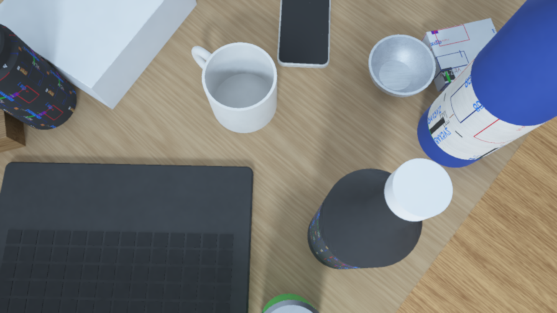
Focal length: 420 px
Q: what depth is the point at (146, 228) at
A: ~49.2cm
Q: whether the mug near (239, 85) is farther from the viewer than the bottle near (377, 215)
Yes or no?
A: yes
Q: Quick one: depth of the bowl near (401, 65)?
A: ~55.7cm
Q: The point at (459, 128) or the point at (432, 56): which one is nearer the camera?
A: the point at (459, 128)
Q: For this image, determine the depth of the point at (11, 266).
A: ~48.0cm
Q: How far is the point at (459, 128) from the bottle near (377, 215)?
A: ~22.8cm
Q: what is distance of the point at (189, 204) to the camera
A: ~50.0cm
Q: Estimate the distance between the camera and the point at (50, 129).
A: ~53.7cm
